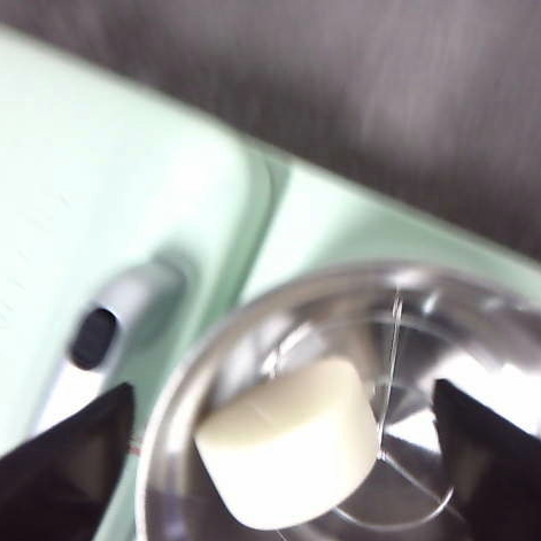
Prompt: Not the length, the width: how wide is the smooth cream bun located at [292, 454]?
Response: 5.8 cm

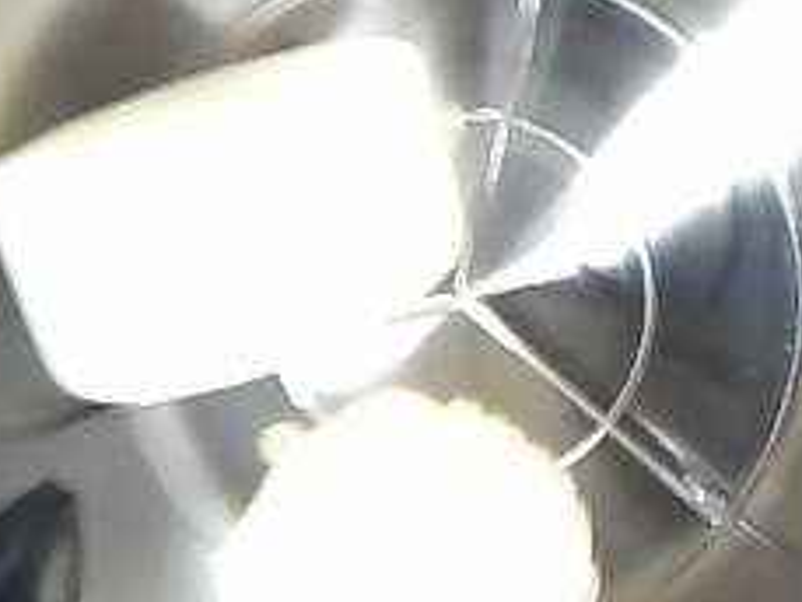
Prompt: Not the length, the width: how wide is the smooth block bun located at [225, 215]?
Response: 3.9 cm

